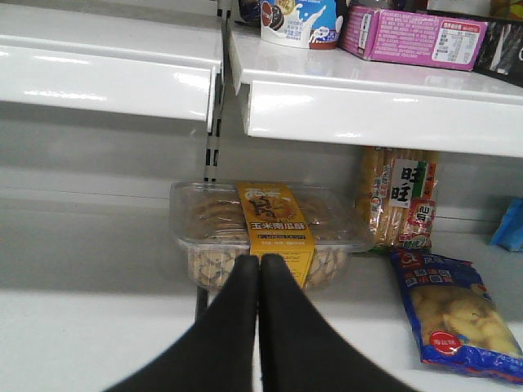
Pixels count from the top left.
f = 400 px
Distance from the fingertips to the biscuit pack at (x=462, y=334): 394 mm.
